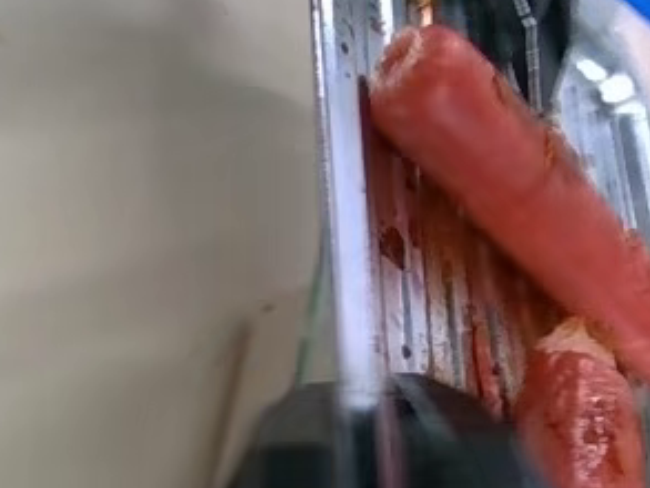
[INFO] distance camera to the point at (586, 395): 123 mm.
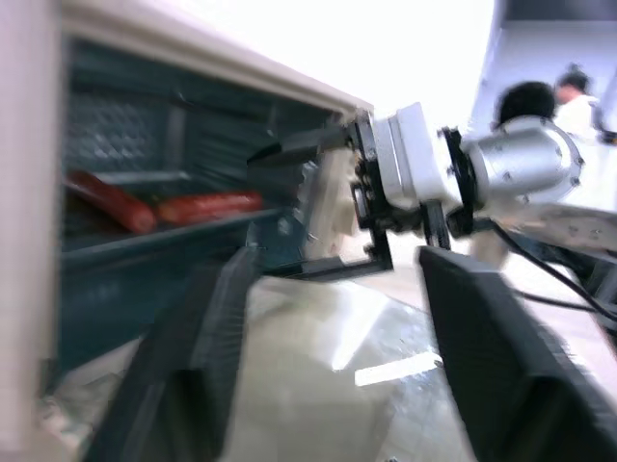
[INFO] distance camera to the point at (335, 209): 372 mm.
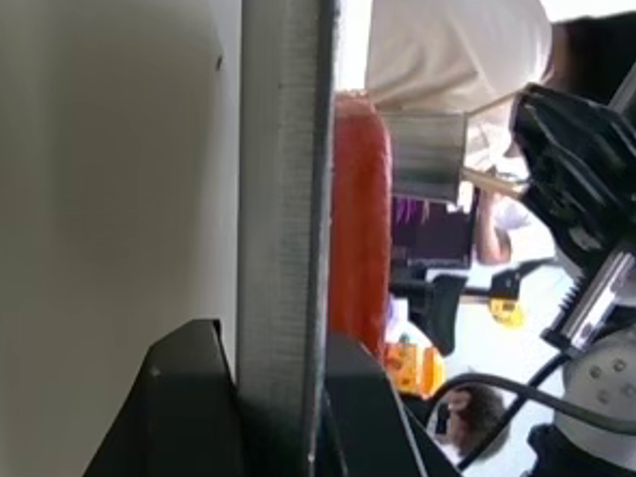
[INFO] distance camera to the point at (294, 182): 64 mm.
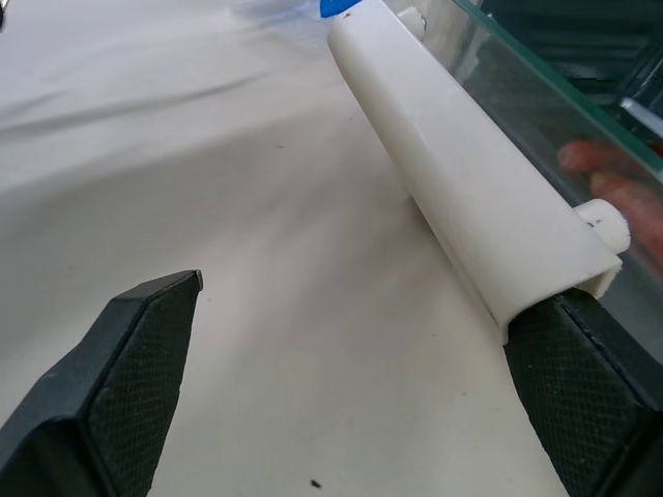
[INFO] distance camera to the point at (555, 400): 70 mm.
